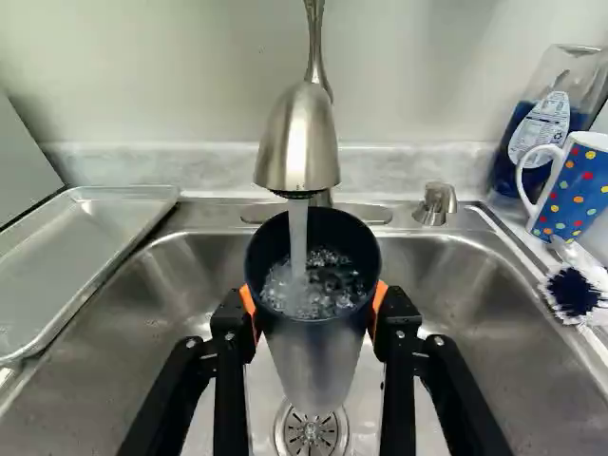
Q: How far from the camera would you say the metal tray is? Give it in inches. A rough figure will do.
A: 13
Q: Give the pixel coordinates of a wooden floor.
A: Can't see any wooden floor
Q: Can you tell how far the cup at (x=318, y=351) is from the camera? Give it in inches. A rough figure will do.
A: 4
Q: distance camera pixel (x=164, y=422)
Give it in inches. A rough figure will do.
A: 3
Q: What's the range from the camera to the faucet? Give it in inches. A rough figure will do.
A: 5
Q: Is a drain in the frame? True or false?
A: True
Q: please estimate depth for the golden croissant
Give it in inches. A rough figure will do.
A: Not in frame
